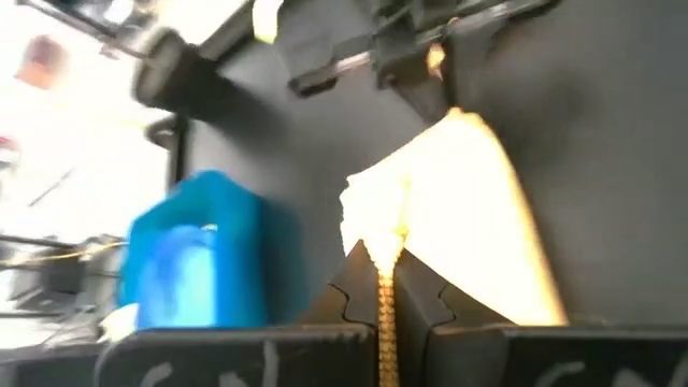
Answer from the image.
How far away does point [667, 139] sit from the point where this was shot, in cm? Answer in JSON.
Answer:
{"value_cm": 21.1}
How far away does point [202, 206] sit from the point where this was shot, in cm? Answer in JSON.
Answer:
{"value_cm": 44.1}
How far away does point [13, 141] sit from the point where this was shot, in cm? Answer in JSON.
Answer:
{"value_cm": 422.6}
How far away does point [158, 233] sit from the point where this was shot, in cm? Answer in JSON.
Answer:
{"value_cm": 47.4}
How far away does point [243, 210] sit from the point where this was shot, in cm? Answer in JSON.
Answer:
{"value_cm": 39.1}
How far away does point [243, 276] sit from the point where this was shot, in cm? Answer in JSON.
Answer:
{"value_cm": 35.3}
